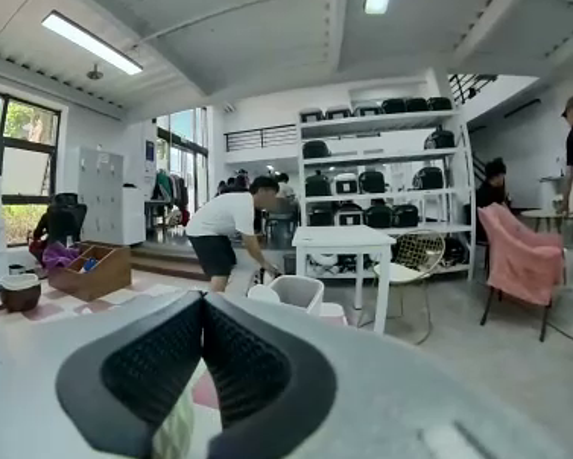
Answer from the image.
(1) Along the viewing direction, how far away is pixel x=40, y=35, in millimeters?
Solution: 870 mm
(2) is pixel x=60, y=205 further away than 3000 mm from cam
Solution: no
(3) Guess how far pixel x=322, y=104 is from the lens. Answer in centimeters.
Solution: 562.4 cm
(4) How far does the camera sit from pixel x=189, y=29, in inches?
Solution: 65.1 in
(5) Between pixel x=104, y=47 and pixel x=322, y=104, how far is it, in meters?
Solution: 5.407 m
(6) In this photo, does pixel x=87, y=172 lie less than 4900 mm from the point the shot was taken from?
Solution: yes
